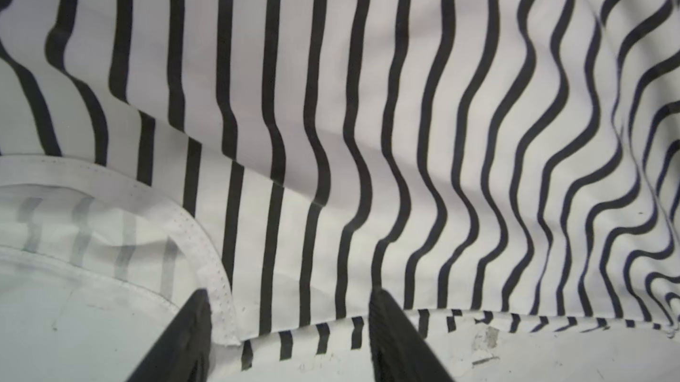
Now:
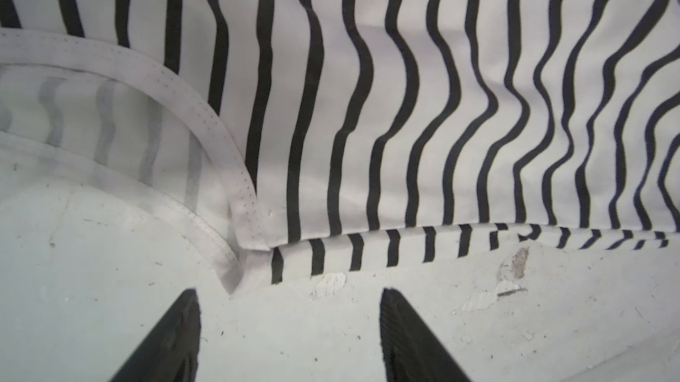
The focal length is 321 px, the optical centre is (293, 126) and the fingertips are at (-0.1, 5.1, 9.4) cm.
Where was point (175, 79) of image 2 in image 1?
[148, 191]
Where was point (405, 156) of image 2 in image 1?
[371, 246]
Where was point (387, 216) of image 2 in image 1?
[353, 304]
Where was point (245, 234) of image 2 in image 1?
[219, 333]
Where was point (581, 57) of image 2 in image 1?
[524, 163]
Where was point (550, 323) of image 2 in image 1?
out of view
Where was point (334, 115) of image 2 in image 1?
[301, 211]
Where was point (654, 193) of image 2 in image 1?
[596, 279]
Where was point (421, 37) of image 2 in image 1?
[374, 145]
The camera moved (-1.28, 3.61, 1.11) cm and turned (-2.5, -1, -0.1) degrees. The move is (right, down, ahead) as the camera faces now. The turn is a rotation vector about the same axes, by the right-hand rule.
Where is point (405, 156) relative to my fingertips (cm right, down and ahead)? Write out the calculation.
Same point in image 1: (371, 246)
Lens distortion: small, but non-square pixels can throw off triangulation
Depth ≈ 14.8 cm
Right of the camera = (x − centre x) × depth ÷ focal length = (405 − 293) × 14.8 ÷ 321 = 5.2 cm
Down from the camera = (y − centre y) × depth ÷ focal length = (156 − 126) × 14.8 ÷ 321 = 1.4 cm
Offset = (right, down, depth) − fingertips = (5.2, 1.4, 14.8) − (-0.1, 5.1, 9.4) = (5.3, -3.7, 5.4) cm
Between the fingers? no
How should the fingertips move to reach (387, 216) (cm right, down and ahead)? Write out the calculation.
Same point in image 1: (353, 304)
Lens distortion: small, but non-square pixels can throw off triangulation
Depth ≈ 15.4 cm
Right of the camera ≈ 4.5 cm
Down from the camera ≈ 4.0 cm
Offset = (right, down, depth) − fingertips = (4.5, 4.0, 15.4) − (-0.1, 5.1, 9.4) = (4.6, -1.1, 6.0) cm
Between the fingers? no
